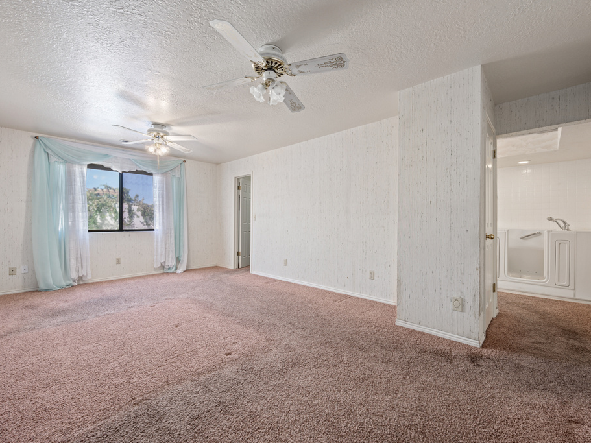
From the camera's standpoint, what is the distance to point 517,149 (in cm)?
374

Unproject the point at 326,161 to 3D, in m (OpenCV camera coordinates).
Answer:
(0.50, -0.93, 4.12)

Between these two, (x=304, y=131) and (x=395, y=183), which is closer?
(x=395, y=183)

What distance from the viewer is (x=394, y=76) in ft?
7.85

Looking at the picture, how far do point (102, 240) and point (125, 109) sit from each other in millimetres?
2729

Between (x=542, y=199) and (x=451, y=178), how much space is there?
145 inches

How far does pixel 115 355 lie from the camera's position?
2.13m

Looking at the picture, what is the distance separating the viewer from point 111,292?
13.2 ft

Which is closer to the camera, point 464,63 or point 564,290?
point 464,63

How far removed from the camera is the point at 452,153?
2319 mm

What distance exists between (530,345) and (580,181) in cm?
374

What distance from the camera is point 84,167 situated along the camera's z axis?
4.52m

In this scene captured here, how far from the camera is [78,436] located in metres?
1.32

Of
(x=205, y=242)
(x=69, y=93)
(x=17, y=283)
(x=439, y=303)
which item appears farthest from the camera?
(x=205, y=242)

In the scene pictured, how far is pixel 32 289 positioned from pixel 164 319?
9.45ft

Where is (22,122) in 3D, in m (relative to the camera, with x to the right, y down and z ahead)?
(-3.66, -1.34, 3.68)

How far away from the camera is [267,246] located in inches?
202

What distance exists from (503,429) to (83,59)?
3.75 meters

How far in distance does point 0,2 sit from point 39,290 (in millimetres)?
4043

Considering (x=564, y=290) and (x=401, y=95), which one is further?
(x=564, y=290)

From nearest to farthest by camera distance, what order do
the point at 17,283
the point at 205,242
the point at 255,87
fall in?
1. the point at 255,87
2. the point at 17,283
3. the point at 205,242

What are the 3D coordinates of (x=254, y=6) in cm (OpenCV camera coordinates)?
(-25, -132, 164)

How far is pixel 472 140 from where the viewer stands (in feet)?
7.26
